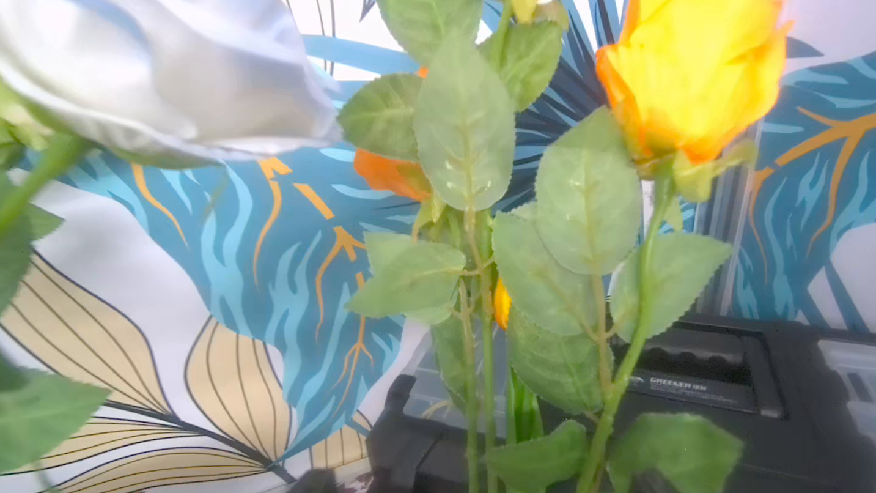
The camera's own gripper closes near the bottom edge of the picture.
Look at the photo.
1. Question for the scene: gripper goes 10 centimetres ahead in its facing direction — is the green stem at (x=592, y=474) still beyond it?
No.
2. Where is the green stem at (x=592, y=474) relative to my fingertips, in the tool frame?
Go 4.5 centimetres to the right, 5.9 centimetres down and 4.8 centimetres forward.
